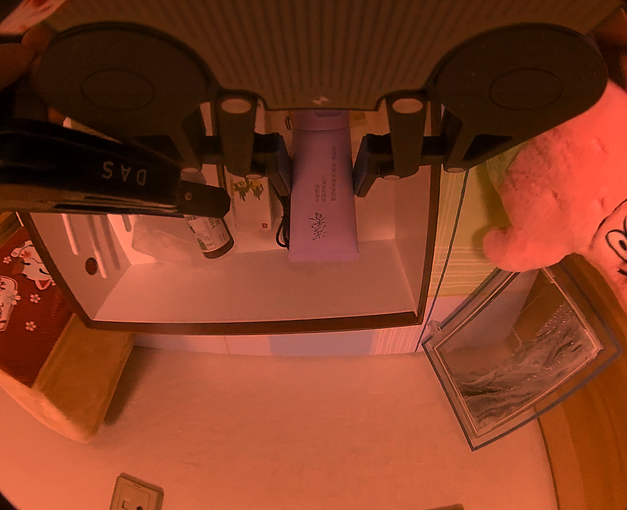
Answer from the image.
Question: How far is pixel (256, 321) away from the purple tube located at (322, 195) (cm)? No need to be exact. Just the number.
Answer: 12

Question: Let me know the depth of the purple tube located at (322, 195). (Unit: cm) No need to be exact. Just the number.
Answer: 15

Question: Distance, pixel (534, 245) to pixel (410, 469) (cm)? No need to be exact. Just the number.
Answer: 29

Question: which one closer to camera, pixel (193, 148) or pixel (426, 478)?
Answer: pixel (193, 148)

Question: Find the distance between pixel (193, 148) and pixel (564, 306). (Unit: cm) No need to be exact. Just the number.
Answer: 33

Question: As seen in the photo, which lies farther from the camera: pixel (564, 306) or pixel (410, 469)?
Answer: pixel (410, 469)

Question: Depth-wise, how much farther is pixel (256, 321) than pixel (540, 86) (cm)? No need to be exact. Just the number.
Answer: 18

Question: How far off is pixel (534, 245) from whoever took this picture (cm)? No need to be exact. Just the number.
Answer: 19

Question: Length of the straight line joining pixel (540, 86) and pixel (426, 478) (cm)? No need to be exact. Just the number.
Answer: 38

